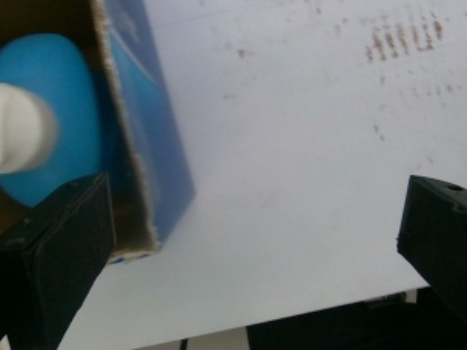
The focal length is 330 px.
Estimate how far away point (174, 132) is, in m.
0.30
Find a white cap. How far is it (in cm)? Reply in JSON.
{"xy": [2, 118], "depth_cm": 11.5}
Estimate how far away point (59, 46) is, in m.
0.16
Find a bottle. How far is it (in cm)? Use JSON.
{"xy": [33, 137], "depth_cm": 12.3}
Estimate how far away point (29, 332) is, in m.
0.06
